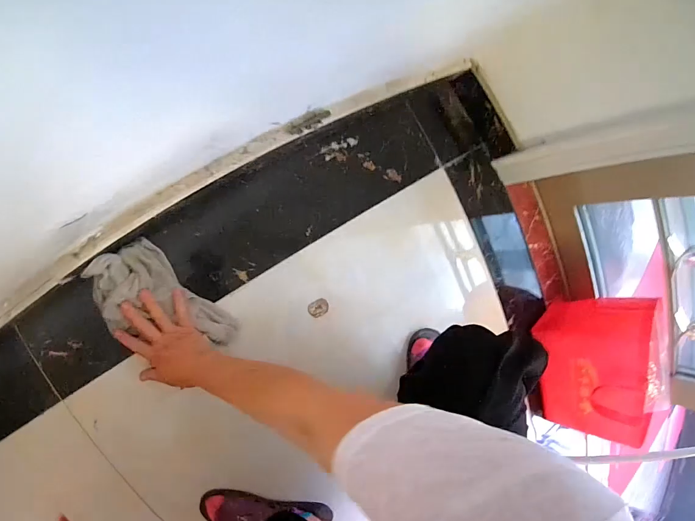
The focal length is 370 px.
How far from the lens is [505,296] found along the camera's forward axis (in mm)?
791

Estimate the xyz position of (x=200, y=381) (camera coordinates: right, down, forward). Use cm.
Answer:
(-17.8, 14.9, 41.6)

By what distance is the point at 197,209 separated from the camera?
53.6 cm

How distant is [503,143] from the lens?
71.2 centimetres

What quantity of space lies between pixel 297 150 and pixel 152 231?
0.876ft

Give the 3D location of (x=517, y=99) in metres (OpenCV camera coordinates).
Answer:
(0.348, -0.318, 0.639)

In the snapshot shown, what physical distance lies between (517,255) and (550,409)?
0.45 metres

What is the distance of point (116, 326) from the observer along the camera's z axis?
18.55 inches

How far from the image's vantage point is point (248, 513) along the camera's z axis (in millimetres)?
514

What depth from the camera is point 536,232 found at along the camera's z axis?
0.83 m

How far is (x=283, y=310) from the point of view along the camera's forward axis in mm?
588

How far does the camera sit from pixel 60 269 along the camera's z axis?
38.2 centimetres

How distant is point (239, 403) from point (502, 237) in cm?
90.0

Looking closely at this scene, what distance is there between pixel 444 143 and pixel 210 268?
51.8 centimetres

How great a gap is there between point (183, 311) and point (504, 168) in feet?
2.25

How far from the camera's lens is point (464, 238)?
46.37 inches

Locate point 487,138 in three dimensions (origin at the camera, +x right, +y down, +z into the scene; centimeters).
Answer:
(31.4, -26.8, 75.1)
